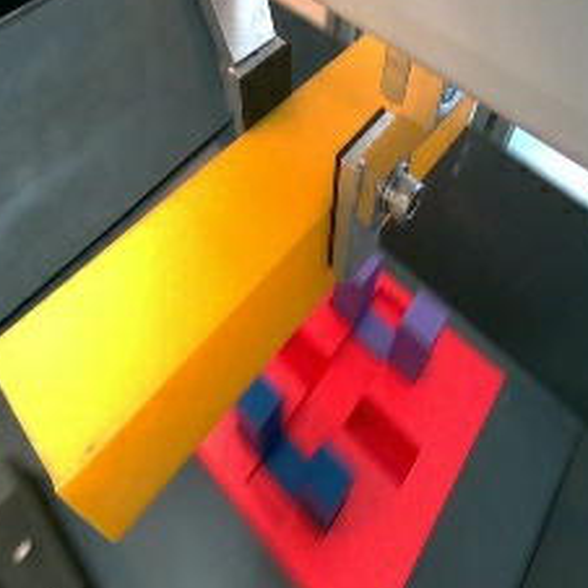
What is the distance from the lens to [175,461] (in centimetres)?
12.5

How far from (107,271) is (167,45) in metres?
0.520

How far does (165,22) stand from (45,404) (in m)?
0.557

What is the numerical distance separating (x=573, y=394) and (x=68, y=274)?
22.81 inches

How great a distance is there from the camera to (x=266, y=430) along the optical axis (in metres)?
0.322

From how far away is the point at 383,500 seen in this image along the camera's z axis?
339 mm

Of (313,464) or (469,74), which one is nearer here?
(469,74)

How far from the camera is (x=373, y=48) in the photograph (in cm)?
17.5

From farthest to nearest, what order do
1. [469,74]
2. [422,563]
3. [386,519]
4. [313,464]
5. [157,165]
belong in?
[157,165] > [422,563] > [386,519] > [313,464] > [469,74]

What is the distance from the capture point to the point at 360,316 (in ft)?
1.350

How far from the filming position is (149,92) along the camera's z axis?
1.783 ft

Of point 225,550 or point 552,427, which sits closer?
point 225,550

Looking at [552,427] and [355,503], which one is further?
[552,427]

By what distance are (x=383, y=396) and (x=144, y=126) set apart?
16.05 inches

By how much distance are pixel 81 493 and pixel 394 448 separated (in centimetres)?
34.5

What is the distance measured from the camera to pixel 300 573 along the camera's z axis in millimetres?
315

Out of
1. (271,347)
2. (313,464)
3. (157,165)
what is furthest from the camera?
(157,165)

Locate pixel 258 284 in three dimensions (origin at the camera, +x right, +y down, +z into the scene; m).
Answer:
(-0.010, -0.002, 0.119)

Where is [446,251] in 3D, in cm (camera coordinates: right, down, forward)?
(16.7, -3.5, 45.0)

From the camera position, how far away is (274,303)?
131 millimetres

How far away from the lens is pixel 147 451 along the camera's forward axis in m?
0.109

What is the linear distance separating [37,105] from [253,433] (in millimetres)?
405

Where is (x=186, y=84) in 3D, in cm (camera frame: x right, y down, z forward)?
(-15.3, -22.3, 57.0)
